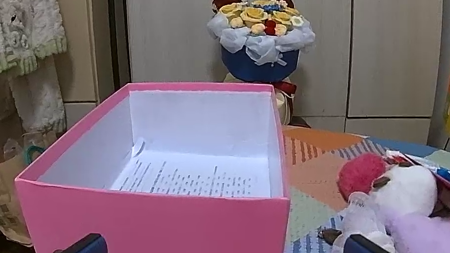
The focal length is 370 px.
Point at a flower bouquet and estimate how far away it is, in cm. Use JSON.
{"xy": [262, 36], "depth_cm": 83.1}
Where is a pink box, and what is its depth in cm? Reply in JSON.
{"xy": [174, 170], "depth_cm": 49.5}
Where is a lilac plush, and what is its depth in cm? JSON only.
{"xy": [444, 239], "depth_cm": 29.7}
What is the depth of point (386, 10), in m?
1.045
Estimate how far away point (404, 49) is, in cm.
109.3
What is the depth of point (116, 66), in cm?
122.2
